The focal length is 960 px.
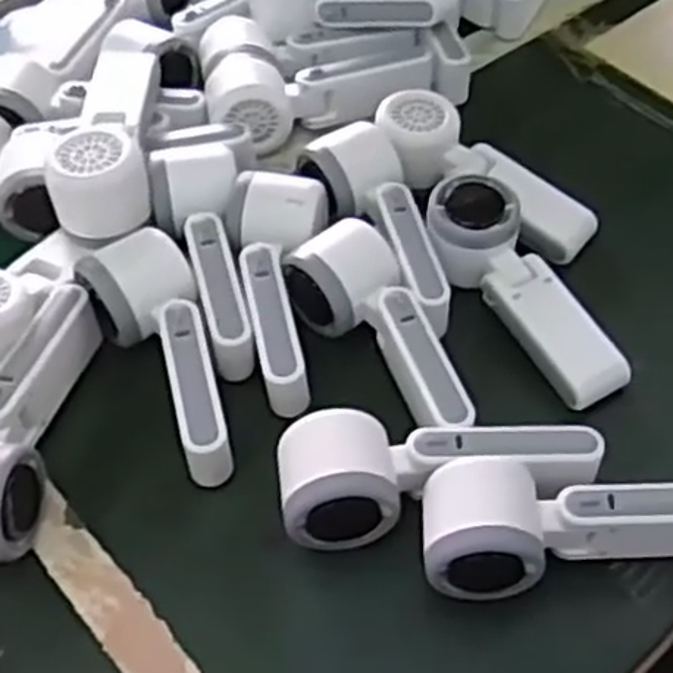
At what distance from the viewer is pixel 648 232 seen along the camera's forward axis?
2.181ft

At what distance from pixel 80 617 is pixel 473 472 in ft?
0.68

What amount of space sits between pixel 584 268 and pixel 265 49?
29.4 cm

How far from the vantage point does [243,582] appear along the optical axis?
51.0cm

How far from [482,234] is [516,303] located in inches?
2.01

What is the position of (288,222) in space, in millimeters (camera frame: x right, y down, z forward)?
(-28, -70, 600)

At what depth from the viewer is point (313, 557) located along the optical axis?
0.52 meters

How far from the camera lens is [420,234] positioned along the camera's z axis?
0.59 metres

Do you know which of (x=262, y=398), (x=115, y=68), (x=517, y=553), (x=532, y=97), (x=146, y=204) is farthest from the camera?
(x=532, y=97)

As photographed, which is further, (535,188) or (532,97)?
(532,97)

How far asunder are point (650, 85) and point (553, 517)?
0.42 meters

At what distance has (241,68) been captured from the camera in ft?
2.33

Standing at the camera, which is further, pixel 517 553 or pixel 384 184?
pixel 384 184

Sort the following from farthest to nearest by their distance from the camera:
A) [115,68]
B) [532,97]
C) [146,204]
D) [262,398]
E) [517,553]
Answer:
[532,97] > [115,68] > [146,204] > [262,398] > [517,553]

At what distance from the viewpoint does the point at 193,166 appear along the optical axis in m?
0.62

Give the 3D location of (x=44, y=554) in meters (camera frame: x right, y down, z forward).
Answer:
(-0.148, 0.112, 0.520)

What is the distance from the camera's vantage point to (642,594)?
47.7cm

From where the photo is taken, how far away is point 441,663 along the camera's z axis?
47.5cm

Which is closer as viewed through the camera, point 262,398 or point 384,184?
point 262,398

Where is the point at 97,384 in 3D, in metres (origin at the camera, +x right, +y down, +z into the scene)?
(-0.141, 0.028, 0.600)

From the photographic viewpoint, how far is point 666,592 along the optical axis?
47.6 cm

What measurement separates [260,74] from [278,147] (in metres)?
0.06

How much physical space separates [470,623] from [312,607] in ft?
0.27
